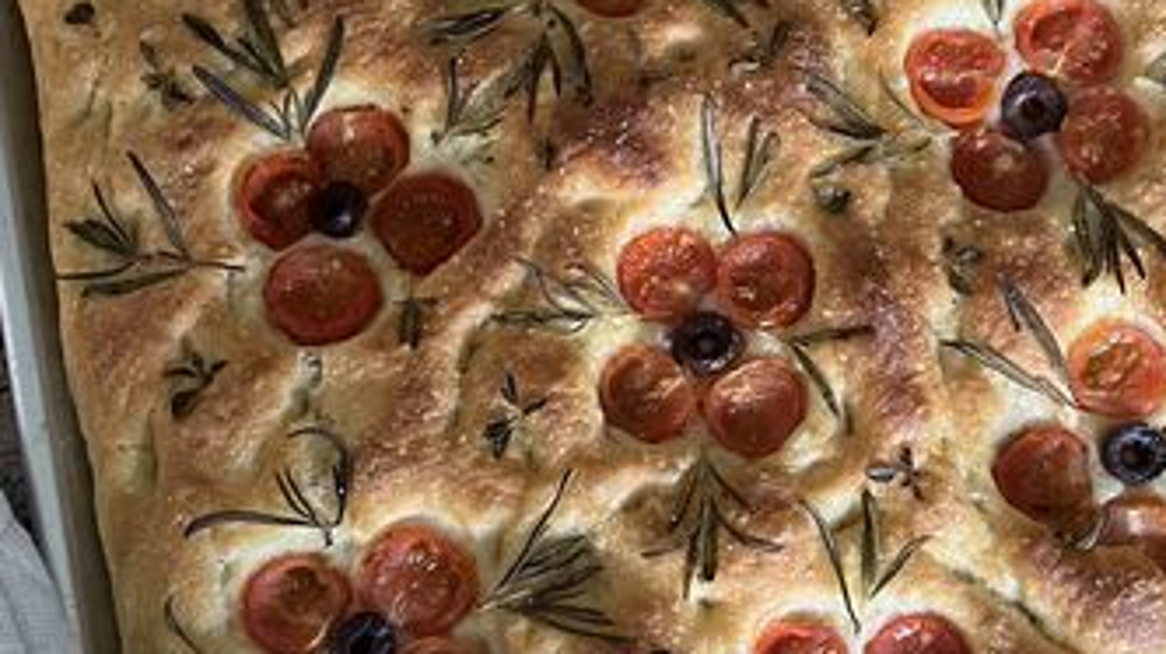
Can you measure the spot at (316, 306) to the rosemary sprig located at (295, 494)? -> 0.054 meters.
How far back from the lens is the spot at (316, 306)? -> 0.848 meters.
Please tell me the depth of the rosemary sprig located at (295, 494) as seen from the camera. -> 0.822 meters.
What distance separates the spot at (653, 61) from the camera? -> 0.866 meters.
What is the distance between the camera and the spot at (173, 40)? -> 0.867 meters.
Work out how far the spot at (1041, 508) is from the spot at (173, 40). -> 0.257 meters.
